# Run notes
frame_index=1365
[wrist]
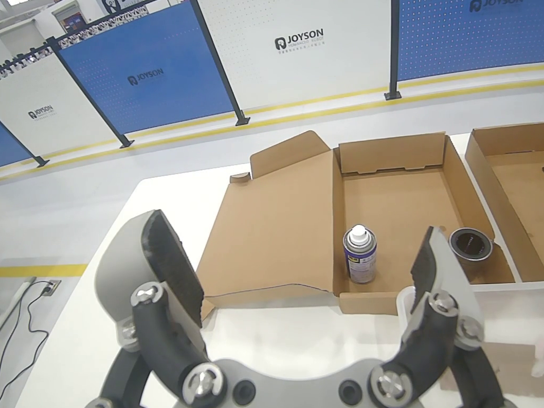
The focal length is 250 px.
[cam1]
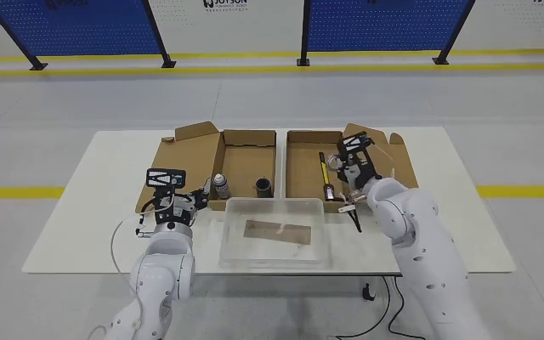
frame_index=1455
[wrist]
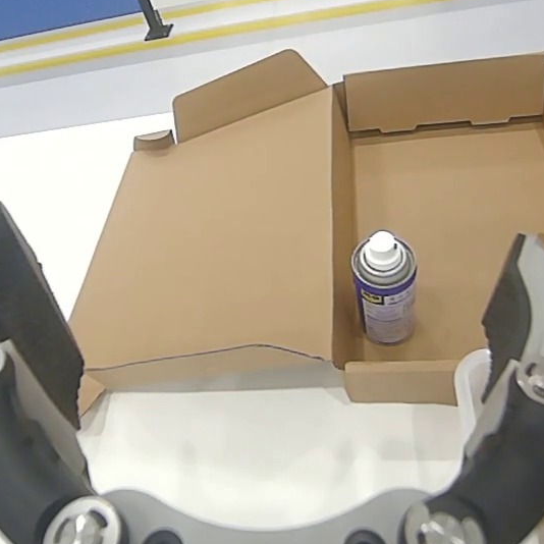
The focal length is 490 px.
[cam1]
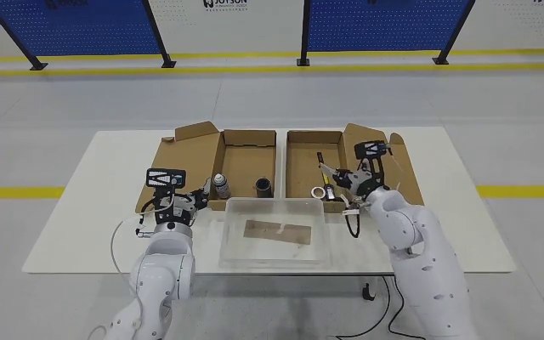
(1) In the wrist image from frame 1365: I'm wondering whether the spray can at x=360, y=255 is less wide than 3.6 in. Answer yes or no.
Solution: Yes.
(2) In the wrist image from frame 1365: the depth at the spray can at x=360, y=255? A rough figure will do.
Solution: 13 in.
